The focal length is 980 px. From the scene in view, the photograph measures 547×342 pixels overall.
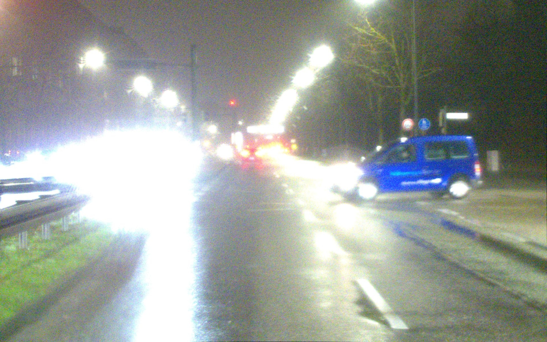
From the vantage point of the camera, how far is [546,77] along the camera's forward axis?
209 ft

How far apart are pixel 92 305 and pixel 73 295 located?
24cm

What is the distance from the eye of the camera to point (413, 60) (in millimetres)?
57938

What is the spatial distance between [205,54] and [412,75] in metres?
13.0

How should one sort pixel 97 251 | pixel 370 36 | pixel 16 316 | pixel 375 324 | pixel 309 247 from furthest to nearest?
pixel 370 36, pixel 309 247, pixel 97 251, pixel 375 324, pixel 16 316

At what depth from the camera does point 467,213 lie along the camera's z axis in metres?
22.3

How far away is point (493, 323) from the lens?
8.75 meters

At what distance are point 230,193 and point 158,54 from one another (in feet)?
22.0

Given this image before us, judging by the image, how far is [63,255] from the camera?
471 inches

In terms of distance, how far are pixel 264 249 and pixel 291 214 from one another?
7050 millimetres

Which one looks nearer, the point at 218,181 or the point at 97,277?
the point at 97,277

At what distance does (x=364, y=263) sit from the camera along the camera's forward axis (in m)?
13.3

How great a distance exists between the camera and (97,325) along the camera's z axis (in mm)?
8574

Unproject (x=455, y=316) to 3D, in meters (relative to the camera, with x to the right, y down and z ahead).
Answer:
(1.72, 1.38, 9.13)

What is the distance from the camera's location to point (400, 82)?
188 feet

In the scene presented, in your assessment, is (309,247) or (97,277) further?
(309,247)

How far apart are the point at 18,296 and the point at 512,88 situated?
69.9m

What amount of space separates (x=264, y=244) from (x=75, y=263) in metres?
4.80

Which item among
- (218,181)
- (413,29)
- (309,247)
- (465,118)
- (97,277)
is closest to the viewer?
(97,277)

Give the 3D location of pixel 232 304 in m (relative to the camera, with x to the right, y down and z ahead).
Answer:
(-0.39, 1.37, 9.78)

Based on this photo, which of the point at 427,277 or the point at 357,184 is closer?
the point at 427,277

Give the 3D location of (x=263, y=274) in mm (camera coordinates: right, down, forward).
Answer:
(-104, 1322, 12183)

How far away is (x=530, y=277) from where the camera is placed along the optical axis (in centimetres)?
1185
